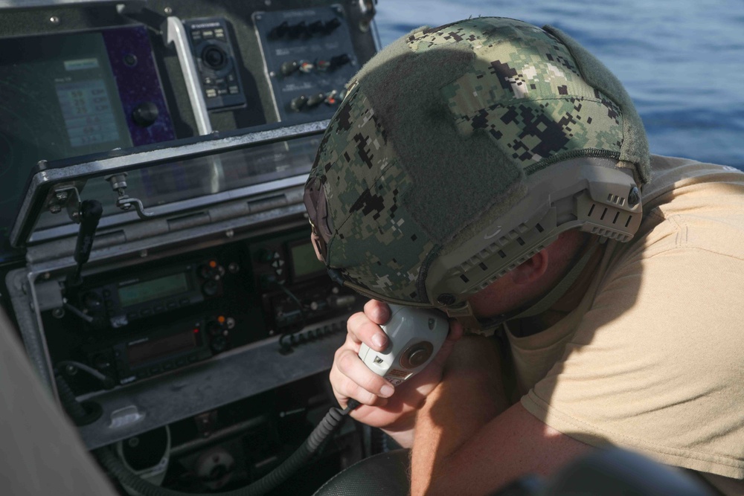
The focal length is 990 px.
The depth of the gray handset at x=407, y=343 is 83 cm.
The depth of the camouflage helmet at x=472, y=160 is 68 cm.
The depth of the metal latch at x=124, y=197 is 87 cm.
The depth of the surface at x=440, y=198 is 69 cm.
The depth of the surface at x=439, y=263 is 71 cm.
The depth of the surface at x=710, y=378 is 67 cm.
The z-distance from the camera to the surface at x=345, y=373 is 87 cm.
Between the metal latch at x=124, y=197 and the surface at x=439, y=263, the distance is 31 cm.
